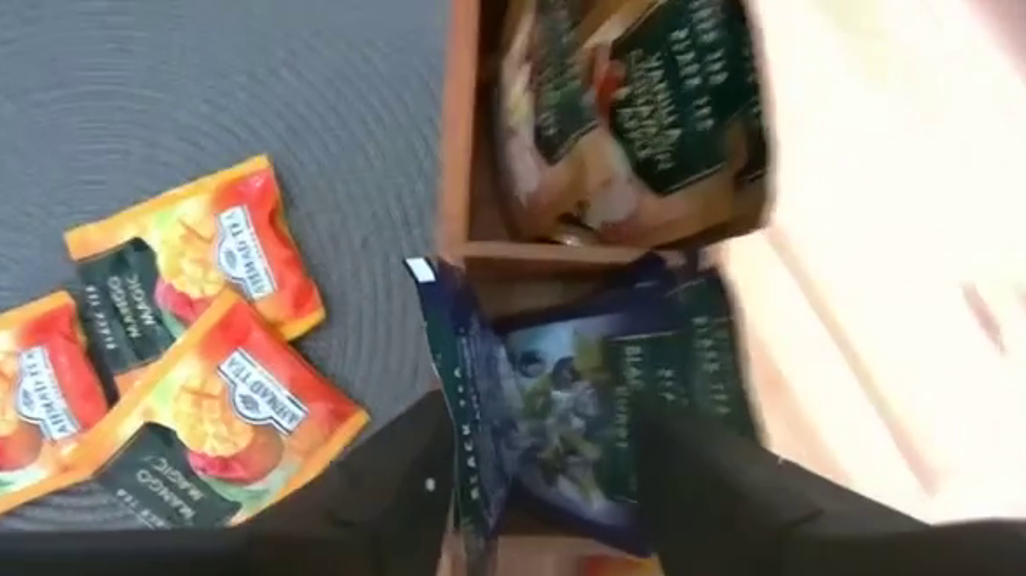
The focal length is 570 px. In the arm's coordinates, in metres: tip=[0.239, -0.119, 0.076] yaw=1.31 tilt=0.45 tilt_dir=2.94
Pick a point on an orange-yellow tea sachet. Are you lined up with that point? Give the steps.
Orange-yellow tea sachet: at (201, 241)
Spot straight below the gripper: (537, 403)
Offset right in the image ≈ -0.112 m
Offset up in the image ≈ 0.052 m
Image right, in the arm's axes = (cos(yaw), sin(yaw)) = (cos(1.31), sin(1.31)) = (0.258, 0.966)
Image up, in the arm's axes = (-sin(yaw), cos(yaw)) = (-0.966, 0.258)
Move = offset right × image right + offset up × image up = -0.112 × (0.258, 0.966) + 0.052 × (-0.966, 0.258) = (-0.079, -0.095) m
Target = tip + move = (0.239, -0.119) + (-0.079, -0.095) = (0.160, -0.214) m
Length of the move = √((-0.079)² + (-0.095)²) = 0.124 m
Lined up (within 0.02 m)? 0.124 ≥ 0.02, so no
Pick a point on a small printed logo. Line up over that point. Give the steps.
Small printed logo: at (266, 404)
Spot straight below the gripper: (537, 403)
Offset right in the image ≈ -0.087 m
Offset up in the image ≈ -0.004 m
Image right, in the arm's axes = (cos(yaw), sin(yaw)) = (cos(1.31), sin(1.31)) = (0.258, 0.966)
Image up, in the arm's axes = (-sin(yaw), cos(yaw)) = (-0.966, 0.258)
Move = offset right × image right + offset up × image up = -0.087 × (0.258, 0.966) + (-0.004) × (-0.966, 0.258) = (-0.019, -0.085) m
Target = tip + move = (0.239, -0.119) + (-0.019, -0.085) = (0.220, -0.204) m
Length of the move = √((-0.019)² + (-0.085)²) = 0.087 m
Already lined up (within 0.02 m)? 0.087 ≥ 0.02, so no
